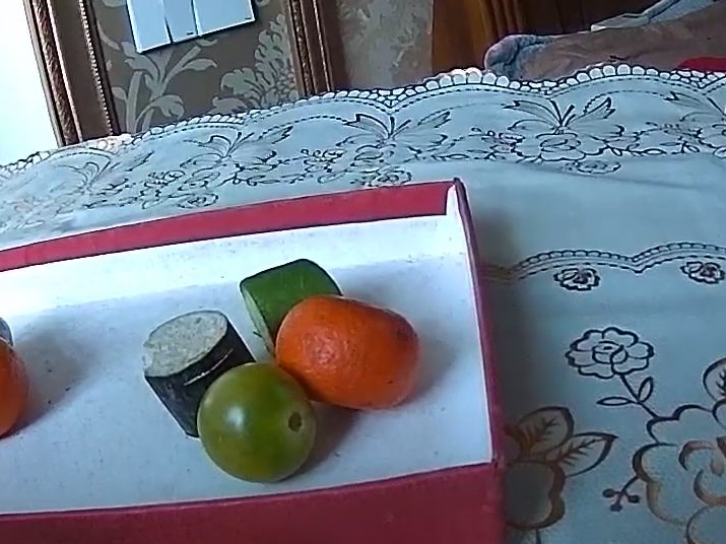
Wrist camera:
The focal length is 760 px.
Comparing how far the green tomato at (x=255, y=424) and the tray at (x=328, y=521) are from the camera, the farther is the green tomato.
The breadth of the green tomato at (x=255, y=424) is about 3.3 cm.
